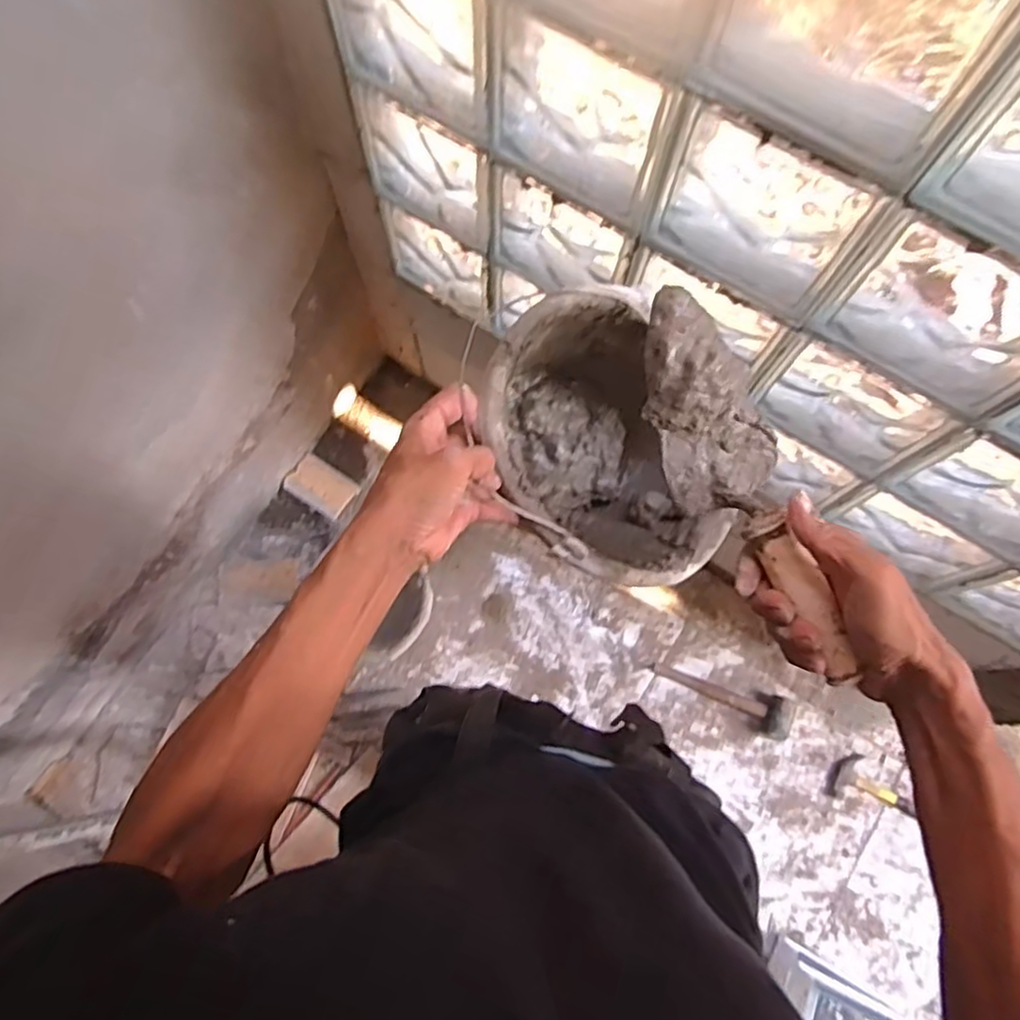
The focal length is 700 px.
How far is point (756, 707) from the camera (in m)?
1.35
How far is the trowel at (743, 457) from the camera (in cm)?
44.8
